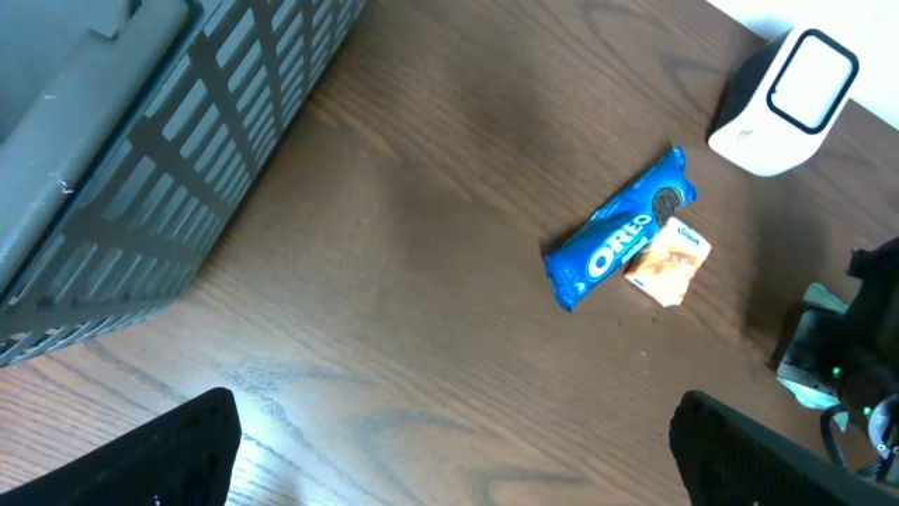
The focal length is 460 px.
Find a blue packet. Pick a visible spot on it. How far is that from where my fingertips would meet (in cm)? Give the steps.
Where the fingertips would meet: pixel (447, 415), depth ~ 9.5 cm
Blue packet: pixel (622, 226), depth ~ 41.1 cm
Forward = object depth - fingertip depth = 41.1 - 9.5 = 31.6 cm
Right of the fingertips ~ 15.5 cm
Down from the fingertips ~ -5.8 cm
Total distance = sqrt(forward**2 + right**2 + down**2) = sqrt(31.6**2 + 15.5**2 + (-5.8)**2) = 35.7 cm
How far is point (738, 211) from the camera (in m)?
0.490
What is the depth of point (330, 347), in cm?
37.5
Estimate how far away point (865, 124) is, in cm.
55.2
